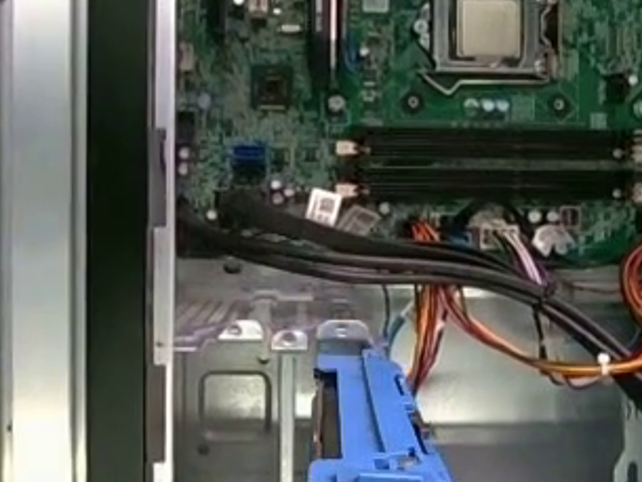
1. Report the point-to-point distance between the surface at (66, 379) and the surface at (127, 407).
18.7 cm
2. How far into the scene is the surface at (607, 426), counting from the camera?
44.5 cm
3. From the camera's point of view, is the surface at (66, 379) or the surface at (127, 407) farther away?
The surface at (66, 379)
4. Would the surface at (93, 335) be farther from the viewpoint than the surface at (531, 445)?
No
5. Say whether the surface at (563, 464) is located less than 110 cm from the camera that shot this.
Yes
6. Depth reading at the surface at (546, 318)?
37.2 cm
